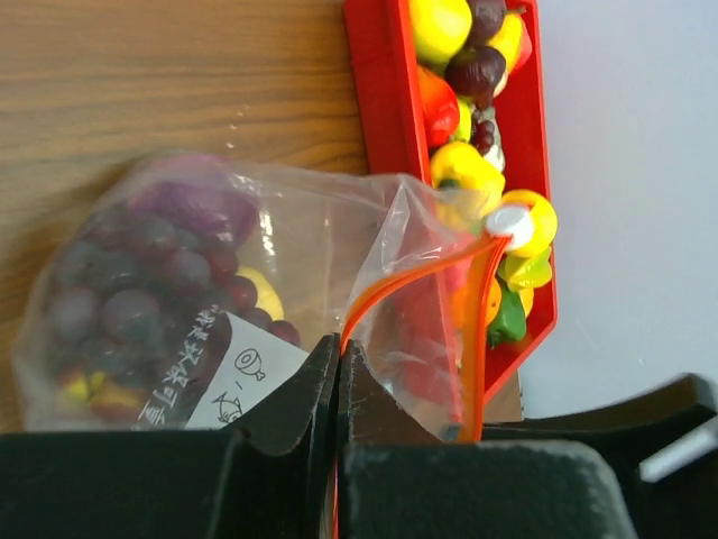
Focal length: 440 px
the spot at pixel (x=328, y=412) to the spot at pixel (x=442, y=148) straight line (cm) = 33.4
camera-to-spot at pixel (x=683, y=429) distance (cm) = 17.2
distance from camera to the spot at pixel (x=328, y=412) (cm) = 8.6
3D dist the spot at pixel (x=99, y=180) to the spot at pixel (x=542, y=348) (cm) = 71.4
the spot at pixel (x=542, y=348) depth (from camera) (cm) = 76.4
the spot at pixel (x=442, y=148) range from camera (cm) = 38.1
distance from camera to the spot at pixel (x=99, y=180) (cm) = 26.0
